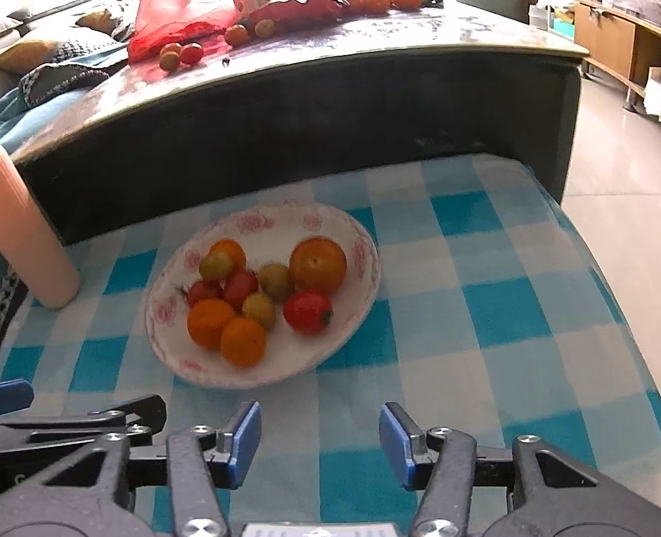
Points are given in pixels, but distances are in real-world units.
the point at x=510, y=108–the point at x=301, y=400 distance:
34.1 centimeters
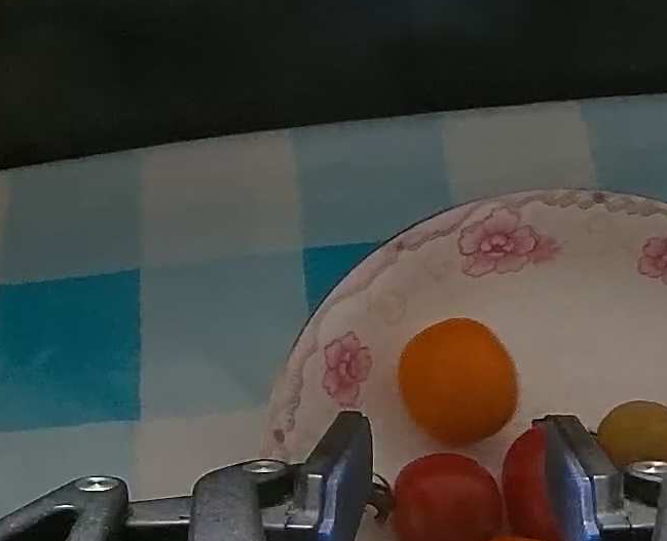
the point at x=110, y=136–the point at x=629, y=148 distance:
19.9 centimeters
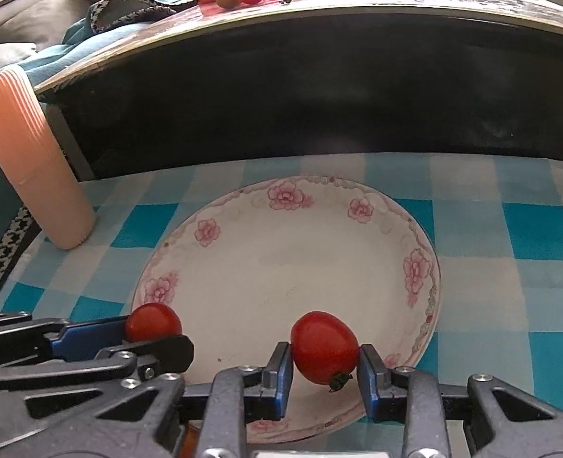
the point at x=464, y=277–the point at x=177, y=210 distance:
24.9 centimeters
